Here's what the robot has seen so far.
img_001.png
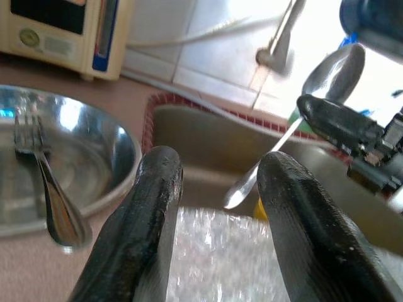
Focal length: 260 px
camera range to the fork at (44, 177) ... 7 in
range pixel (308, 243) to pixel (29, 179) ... 8 in
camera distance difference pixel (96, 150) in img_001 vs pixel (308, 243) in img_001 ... 6 in
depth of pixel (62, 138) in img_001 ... 9 in
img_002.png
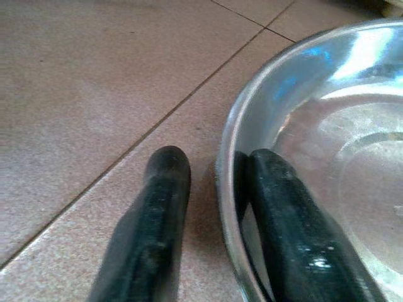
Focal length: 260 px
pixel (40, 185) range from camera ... 4 in
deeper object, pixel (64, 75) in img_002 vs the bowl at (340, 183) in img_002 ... pixel (64, 75) in img_002
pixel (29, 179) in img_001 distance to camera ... 7 in
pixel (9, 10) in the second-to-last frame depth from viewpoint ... 11 in
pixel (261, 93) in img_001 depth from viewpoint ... 23 in
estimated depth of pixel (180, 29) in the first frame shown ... 19 in
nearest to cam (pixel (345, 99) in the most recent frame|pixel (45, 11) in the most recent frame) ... pixel (345, 99) in the most recent frame
